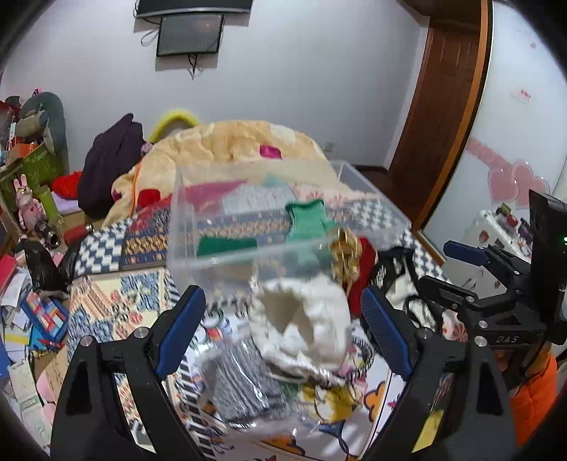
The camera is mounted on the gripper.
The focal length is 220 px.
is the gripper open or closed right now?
The gripper is open.
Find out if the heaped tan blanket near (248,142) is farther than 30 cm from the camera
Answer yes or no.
Yes.
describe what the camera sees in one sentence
A black gripper is over a surface covered in patterned fabric, with bunched cloths in front of a clear plastic bin, and a pale wall and brown door behind.
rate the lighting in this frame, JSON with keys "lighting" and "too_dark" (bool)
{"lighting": "bright", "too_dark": false}
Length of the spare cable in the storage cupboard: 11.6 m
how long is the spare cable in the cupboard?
11.6 m
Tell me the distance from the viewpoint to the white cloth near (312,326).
13.4 cm.
